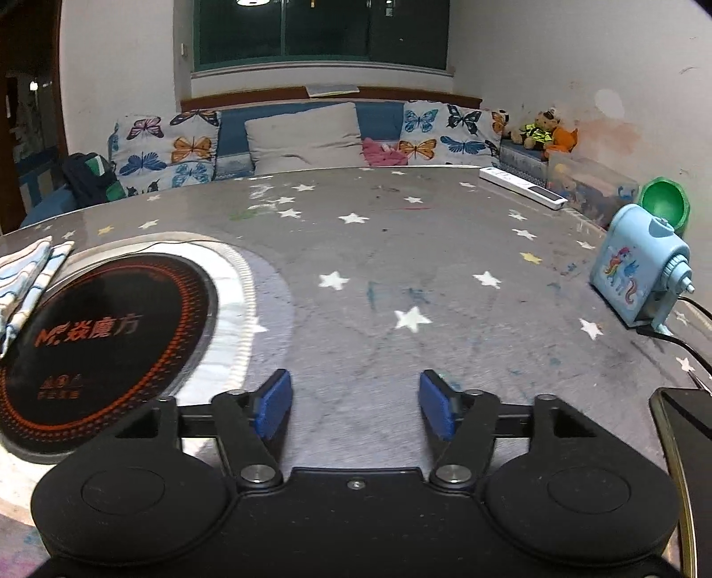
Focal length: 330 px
From where this photo was taken, how far away is point <248, 37> (mm)? Tell me briefly.
=> Approximately 1813mm.
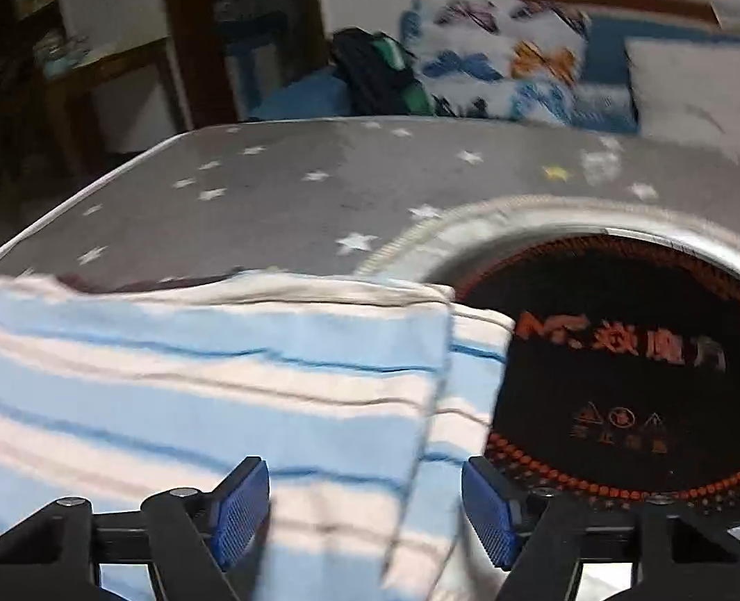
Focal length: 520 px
From where this photo was taken, how far away is point <530, 359> (mm)? Tell me briefly.
=> Approximately 229mm.
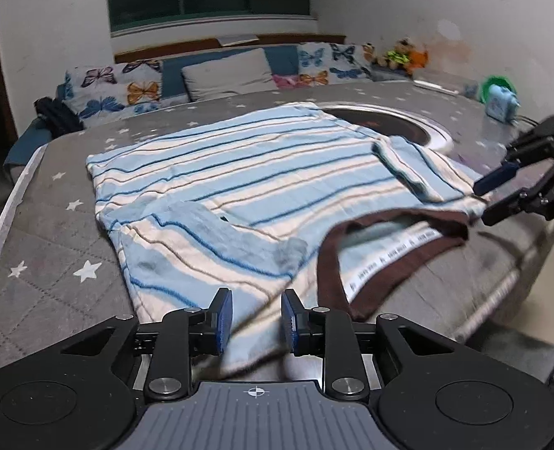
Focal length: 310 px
From where this photo was taken, how far away is point <331, 11> (mm)? Tell me briefly.
=> Approximately 2520mm.
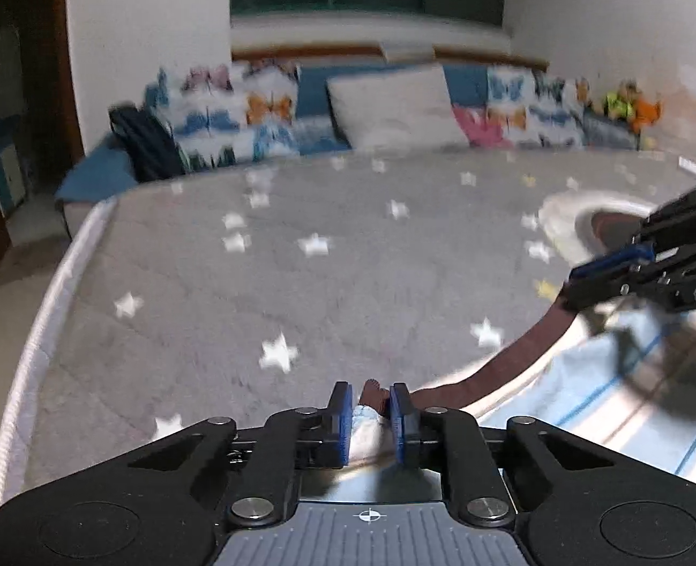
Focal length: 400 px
From where this photo was taken, how far away is point <681, 180> (mm)? Tell me briefly.
=> Approximately 562mm.
